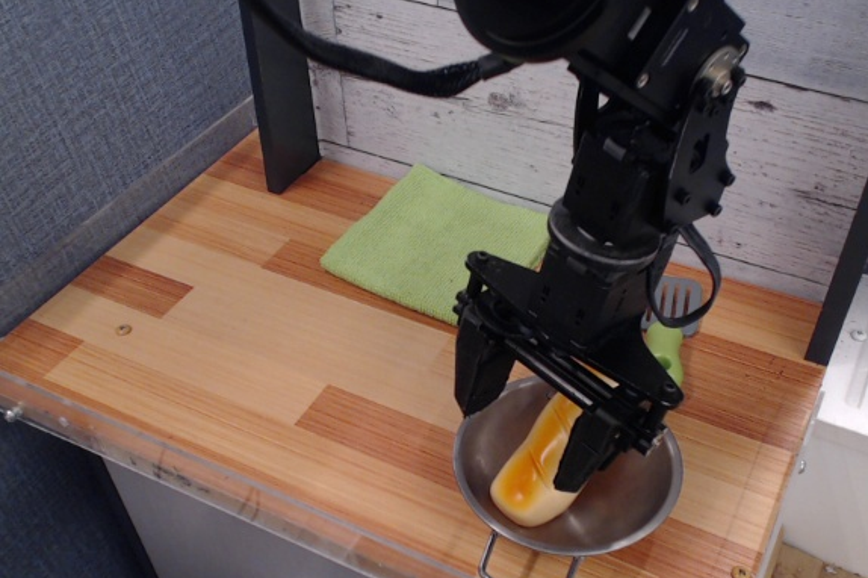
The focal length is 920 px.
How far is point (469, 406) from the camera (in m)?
0.39
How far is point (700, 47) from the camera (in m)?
0.25
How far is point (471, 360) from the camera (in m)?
0.37
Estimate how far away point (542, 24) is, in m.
0.20
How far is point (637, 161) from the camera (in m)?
0.29
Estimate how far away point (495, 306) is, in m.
0.36
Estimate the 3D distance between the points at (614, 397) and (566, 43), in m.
0.16
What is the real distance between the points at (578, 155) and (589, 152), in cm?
0.5
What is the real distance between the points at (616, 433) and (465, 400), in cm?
7.6
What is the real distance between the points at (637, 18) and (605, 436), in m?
0.16
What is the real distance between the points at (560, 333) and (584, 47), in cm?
14.3
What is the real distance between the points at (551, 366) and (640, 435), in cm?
4.4
